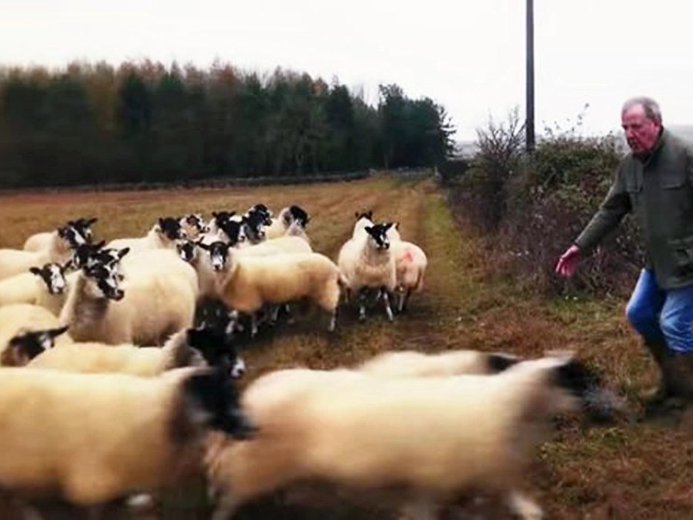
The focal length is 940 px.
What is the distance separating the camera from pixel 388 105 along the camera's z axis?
5100mm

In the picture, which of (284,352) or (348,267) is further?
(348,267)

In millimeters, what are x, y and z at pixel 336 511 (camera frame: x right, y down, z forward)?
(-44, 1113, 4176)

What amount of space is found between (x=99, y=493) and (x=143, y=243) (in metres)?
2.09

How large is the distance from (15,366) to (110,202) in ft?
2.64

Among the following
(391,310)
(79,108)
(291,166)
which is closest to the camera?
(79,108)

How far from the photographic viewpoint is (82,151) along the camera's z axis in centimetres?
366

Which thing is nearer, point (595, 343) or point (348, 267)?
point (595, 343)

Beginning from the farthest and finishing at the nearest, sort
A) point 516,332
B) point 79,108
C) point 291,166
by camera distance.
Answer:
point 516,332
point 291,166
point 79,108

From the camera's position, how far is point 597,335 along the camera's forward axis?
20.9 ft

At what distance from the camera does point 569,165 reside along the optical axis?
789 cm

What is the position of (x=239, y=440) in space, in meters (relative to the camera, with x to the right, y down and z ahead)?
(-0.44, 0.75, 3.92)

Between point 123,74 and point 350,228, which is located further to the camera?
point 350,228

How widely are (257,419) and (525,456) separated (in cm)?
122

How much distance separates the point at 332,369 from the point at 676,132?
2276 millimetres

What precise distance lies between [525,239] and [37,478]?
153 inches

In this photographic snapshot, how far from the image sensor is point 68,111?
3599 millimetres

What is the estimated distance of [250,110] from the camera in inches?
171

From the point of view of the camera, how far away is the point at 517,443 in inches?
161

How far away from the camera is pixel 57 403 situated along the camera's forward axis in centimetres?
367

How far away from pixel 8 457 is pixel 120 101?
146cm

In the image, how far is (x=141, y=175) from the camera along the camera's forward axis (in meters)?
3.89

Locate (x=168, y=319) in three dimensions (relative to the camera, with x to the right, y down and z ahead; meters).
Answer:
(-1.12, 0.37, 5.91)
